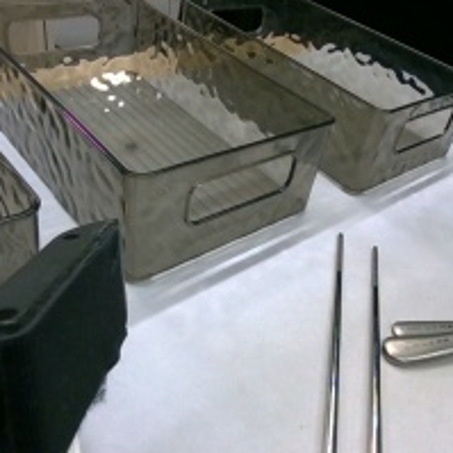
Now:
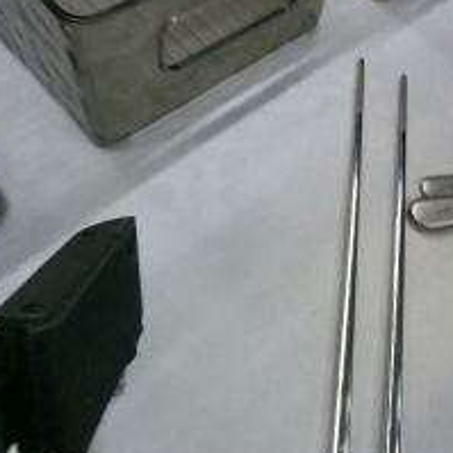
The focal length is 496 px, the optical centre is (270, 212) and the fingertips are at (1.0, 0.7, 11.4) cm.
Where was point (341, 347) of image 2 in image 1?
out of view
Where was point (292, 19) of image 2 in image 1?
[285, 201]
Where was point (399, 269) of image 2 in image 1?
[377, 394]
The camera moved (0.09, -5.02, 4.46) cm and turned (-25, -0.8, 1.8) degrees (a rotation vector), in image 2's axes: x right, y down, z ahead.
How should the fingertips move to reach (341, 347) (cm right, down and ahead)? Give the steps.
In image 1: out of view, so can't triangulate
Depth ≈ 20.5 cm
Right of the camera = (x - centre x) · depth / focal length = (341 - 270) · 20.5 / 496 = 2.9 cm
Down from the camera = (y - centre y) · depth / focal length = (347 - 212) · 20.5 / 496 = 5.6 cm
From the fingertips = (right, down, depth) - fingertips = (2.9, 5.6, 20.5) - (1.0, 0.7, 11.4) = (1.9, 4.9, 9.1) cm
Between the fingers? no
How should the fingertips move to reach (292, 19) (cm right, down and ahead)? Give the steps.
In image 1: (285, 201)
Lens distortion: small
With the camera's turn undone = (285, 201) rotated by (25, 0.8, -1.8) degrees = (290, -34)
Parallax in y = -34 - 19 = -53 px
Pixels from centre = -34 - 212 = -246 px
Depth = (focal length · move down - pixels from centre · move ahead) / parallax = (496 · (-5.02) - (-246) · 4.46) / (-53) = (-2489.92 - (-1097.16)) / (-53) = -1392.76 / (-53) = 26.3 cm
Right of the camera = (x - centre x) · depth / focal length = (292 - 270) · 26.3 / 496 = 1.2 cm
Down from the camera = (y - centre y) · depth / focal length = (19 - 212) · 26.3 / 496 = -10.2 cm
From the fingertips = (right, down, depth) - fingertips = (1.2, -10.2, 26.3) - (1.0, 0.7, 11.4) = (0.2, -10.9, 14.9) cm
Between the fingers? no
